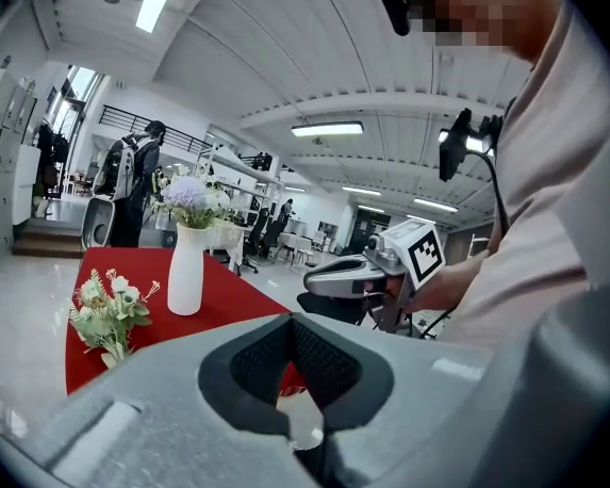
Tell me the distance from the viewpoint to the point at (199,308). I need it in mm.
404 mm.
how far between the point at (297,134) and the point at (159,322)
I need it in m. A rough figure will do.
3.00 m.
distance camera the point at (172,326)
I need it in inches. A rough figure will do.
12 in.
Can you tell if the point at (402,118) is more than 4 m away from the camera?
No.
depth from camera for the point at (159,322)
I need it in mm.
284 mm.
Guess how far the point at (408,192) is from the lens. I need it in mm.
4422 mm.
